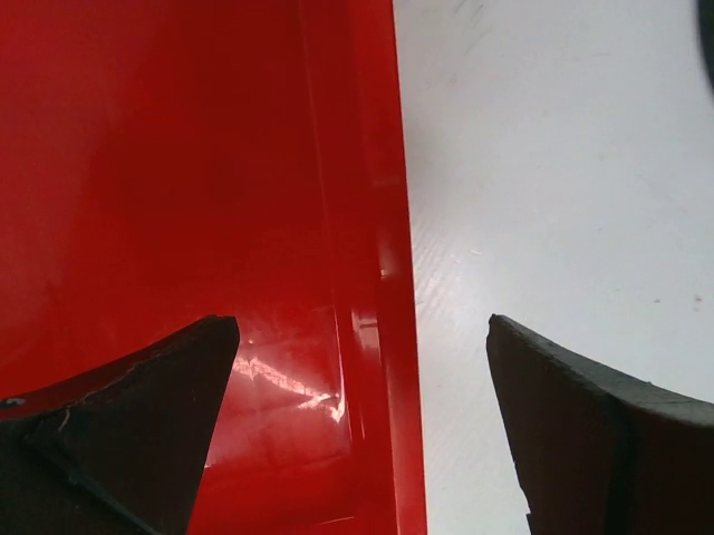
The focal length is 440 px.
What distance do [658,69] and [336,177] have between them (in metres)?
0.175

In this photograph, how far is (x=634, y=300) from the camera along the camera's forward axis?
0.254m

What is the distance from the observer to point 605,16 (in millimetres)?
209

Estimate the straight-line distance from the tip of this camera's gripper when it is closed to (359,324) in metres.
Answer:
0.076

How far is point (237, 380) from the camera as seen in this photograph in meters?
0.223

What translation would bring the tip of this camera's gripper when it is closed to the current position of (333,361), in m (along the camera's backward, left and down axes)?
(-0.080, 0.013, 0.029)

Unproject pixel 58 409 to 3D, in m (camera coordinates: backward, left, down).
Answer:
(-0.069, 0.048, 0.022)

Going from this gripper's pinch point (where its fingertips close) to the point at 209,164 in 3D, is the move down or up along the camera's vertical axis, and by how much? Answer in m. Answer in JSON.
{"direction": "up", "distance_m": 0.066}

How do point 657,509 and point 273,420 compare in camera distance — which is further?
point 273,420

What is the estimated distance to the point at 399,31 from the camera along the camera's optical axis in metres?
0.195

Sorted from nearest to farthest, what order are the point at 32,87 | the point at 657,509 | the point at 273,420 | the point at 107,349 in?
the point at 657,509
the point at 32,87
the point at 107,349
the point at 273,420

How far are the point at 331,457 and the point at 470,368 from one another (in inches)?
3.65

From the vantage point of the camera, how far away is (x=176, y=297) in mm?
207

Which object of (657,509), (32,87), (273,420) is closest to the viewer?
(657,509)

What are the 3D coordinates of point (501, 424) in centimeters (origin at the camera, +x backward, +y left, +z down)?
(-26.2, -8.7, 9.2)

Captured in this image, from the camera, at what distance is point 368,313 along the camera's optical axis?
0.223 m

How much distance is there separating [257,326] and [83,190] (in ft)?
0.321

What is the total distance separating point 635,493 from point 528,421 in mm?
44

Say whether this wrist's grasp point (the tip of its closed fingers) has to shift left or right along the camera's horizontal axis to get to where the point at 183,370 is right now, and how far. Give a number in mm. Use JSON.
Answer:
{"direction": "left", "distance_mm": 44}

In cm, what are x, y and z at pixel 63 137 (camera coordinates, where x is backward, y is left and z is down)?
(-18.3, 12.5, -5.7)

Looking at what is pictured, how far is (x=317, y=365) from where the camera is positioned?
228mm

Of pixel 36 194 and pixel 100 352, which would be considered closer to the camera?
pixel 36 194

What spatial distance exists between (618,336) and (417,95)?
0.606 ft

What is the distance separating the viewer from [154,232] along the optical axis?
7.79 inches

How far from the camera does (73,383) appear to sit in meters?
0.087

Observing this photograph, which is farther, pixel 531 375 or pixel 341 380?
pixel 341 380

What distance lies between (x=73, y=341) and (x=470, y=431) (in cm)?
21.8
